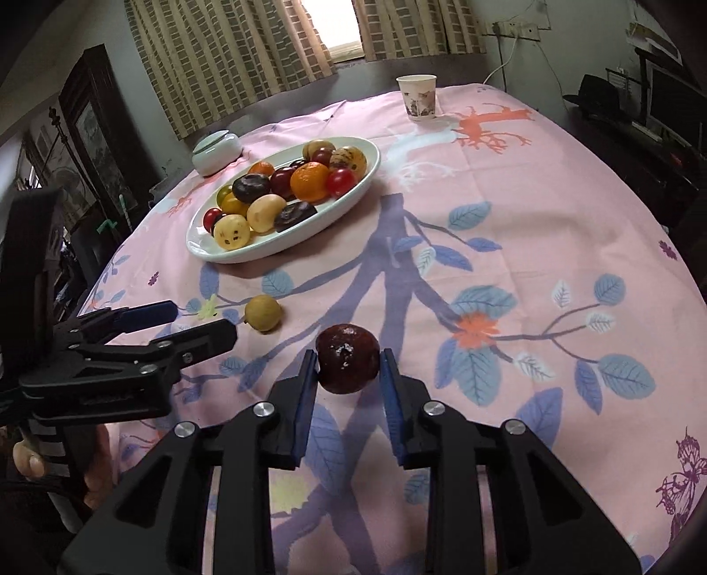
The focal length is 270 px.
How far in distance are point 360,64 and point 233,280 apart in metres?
1.136

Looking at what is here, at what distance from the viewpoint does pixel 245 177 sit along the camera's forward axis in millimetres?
282

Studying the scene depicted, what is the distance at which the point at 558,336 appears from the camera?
12.0cm

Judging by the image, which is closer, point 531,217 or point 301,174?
point 531,217

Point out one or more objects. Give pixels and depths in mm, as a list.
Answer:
- paper cup (419, 97): 378 mm
- white plate (354, 195): 229 mm
- small yellow-brown fruit (263, 313): 184 mm
- pale lidded jar (217, 151): 544 mm
- dark red plum (348, 364): 117 mm

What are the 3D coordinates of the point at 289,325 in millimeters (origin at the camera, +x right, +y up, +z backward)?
(-44, -26, -194)

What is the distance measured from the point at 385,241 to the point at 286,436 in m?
0.176

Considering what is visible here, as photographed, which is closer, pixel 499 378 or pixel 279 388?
pixel 279 388

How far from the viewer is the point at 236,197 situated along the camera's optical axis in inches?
11.02

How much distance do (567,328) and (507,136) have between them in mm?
292

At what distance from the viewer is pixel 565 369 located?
10.7cm

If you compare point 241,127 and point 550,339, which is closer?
point 550,339

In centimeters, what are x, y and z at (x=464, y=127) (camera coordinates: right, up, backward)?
(17.2, 24.3, -33.0)

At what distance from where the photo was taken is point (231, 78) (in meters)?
0.894

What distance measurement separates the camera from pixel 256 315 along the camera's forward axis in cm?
18.3

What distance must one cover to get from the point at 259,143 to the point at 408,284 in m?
0.631

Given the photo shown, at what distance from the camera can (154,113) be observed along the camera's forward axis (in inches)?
41.05

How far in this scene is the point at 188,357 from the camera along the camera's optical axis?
11.3 cm
